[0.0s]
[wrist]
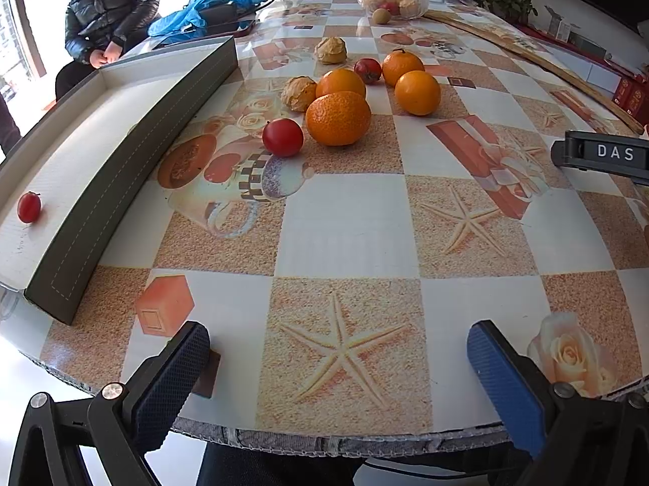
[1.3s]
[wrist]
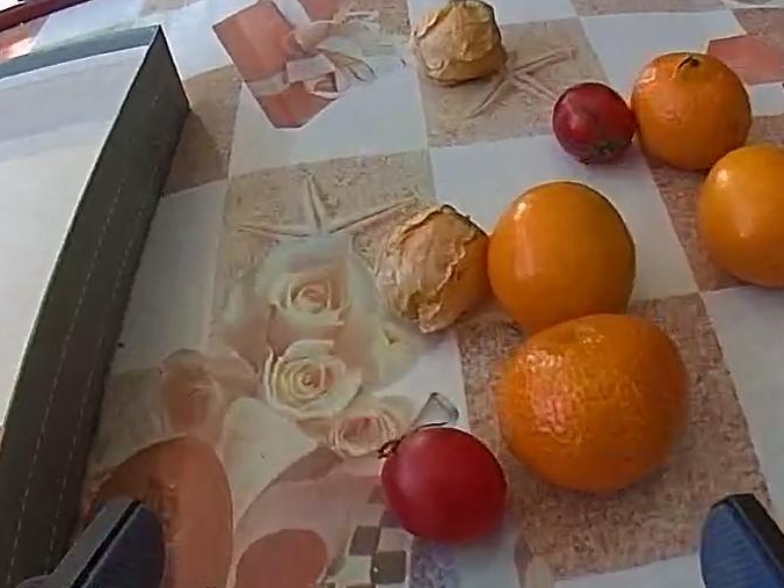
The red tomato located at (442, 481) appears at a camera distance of 13 centimeters.
